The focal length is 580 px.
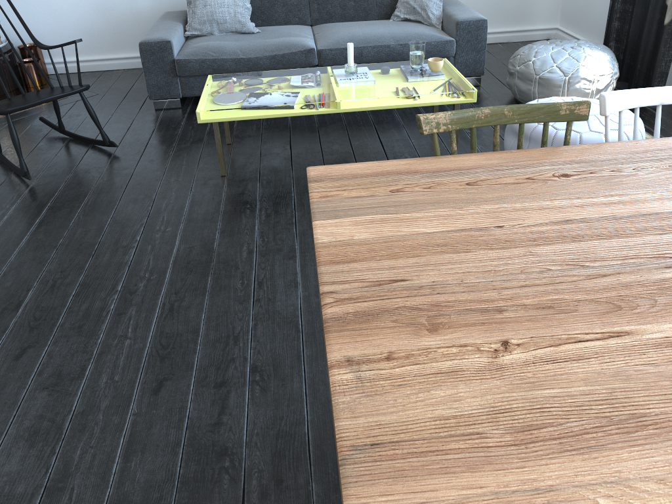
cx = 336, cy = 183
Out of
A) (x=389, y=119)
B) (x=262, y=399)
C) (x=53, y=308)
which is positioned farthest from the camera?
(x=389, y=119)

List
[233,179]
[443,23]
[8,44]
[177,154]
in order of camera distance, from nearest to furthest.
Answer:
[233,179], [177,154], [443,23], [8,44]

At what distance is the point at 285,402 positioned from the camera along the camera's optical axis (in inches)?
67.5

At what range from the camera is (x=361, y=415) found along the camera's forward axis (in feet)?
2.60

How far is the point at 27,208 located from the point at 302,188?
136 cm

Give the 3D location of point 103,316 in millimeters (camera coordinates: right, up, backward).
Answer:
(-845, -485, -2099)

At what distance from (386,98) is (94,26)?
10.0ft

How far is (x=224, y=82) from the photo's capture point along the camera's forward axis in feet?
39.7

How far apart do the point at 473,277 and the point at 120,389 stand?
1.26m

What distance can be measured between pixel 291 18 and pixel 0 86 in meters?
2.31

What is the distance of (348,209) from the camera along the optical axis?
4.23ft

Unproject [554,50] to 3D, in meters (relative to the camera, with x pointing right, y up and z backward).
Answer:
(1.37, 0.83, -3.61)

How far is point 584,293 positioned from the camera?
3.28 ft

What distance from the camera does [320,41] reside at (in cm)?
408

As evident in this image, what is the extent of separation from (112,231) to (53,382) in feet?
2.94

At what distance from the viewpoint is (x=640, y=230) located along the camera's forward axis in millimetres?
1166

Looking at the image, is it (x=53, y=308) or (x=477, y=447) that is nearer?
(x=477, y=447)

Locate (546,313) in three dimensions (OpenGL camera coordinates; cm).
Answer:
(35, -22, -96)

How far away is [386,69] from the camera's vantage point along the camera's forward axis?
40.5ft

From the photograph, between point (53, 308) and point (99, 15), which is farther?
point (99, 15)

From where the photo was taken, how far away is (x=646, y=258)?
1.08m

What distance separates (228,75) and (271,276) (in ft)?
36.0

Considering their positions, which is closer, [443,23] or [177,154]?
[177,154]
